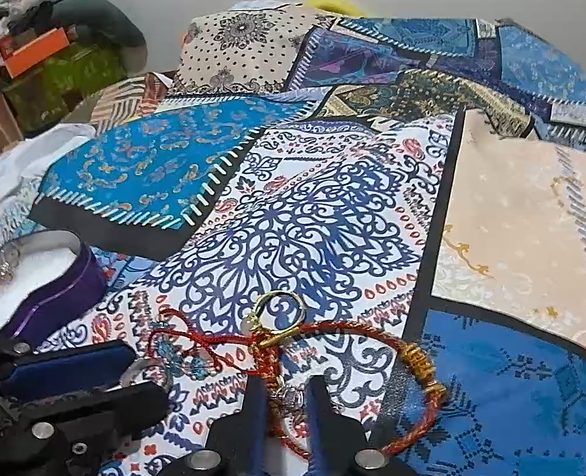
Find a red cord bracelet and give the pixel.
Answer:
[403, 380]

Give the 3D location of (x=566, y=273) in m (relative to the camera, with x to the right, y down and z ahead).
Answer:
(0.146, 0.012, 0.159)

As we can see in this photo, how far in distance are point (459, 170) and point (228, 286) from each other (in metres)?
0.152

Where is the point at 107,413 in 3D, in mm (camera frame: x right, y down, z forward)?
(-60, 55, 100)

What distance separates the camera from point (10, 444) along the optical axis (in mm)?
70

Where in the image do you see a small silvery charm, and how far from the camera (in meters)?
[291,395], 0.118 meters

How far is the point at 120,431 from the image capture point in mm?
100

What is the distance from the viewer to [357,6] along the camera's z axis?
3.966ft

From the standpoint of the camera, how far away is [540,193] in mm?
215

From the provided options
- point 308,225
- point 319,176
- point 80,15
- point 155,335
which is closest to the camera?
point 155,335

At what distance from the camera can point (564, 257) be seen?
0.169 meters

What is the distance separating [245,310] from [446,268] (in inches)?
3.50

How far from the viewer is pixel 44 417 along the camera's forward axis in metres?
0.086

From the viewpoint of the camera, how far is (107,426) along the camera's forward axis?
0.095 metres

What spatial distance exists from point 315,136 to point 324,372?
0.221 m

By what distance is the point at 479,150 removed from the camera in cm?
22.9

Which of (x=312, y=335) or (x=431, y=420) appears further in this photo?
(x=312, y=335)

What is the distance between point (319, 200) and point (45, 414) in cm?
14.9

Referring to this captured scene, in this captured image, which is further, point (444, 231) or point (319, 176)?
point (319, 176)
